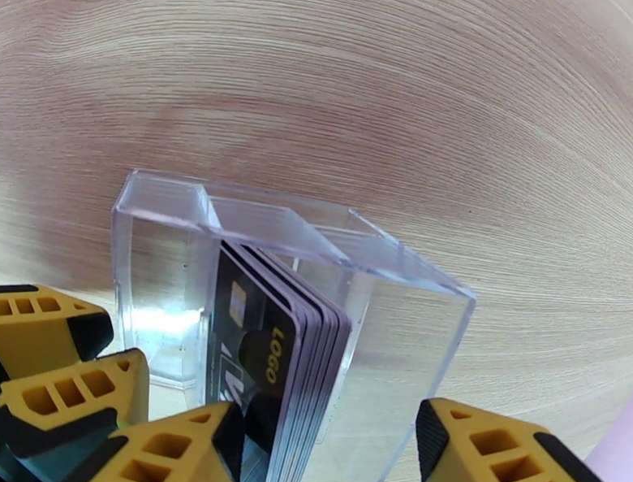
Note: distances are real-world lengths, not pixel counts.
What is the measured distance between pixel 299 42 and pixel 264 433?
5.19 inches

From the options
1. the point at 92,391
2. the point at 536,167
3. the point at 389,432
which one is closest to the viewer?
the point at 92,391

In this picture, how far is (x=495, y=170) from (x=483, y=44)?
58mm

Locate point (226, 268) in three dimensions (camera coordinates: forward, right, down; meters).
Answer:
(0.098, -0.027, 0.008)

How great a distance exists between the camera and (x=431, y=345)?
0.158 meters

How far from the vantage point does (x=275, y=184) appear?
0.424 feet

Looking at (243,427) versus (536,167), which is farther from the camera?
(536,167)

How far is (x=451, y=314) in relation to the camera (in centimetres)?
15.3

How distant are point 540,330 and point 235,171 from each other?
0.185 meters

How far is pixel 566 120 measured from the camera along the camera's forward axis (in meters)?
0.127

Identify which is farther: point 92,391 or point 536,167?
point 536,167

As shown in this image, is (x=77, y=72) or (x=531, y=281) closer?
(x=77, y=72)

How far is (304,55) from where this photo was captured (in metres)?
0.115

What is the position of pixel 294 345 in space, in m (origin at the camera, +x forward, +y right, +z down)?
(0.071, -0.005, 0.022)

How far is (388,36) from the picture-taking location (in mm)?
114

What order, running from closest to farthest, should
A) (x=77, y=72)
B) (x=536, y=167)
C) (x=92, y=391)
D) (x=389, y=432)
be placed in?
1. (x=92, y=391)
2. (x=77, y=72)
3. (x=536, y=167)
4. (x=389, y=432)

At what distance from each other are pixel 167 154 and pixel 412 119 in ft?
0.319

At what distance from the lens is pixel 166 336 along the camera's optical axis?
0.145 meters

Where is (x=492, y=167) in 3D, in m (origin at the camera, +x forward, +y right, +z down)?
(0.133, 0.077, -0.032)

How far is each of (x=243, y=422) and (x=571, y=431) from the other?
328 millimetres

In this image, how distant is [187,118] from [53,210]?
0.266ft

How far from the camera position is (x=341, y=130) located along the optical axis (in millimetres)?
125

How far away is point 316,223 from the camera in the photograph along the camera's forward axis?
13.5 centimetres
